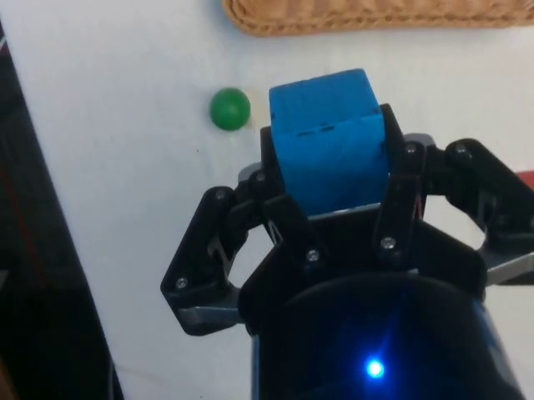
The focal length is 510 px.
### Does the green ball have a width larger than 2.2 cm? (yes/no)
Yes

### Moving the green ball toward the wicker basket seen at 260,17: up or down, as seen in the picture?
Up

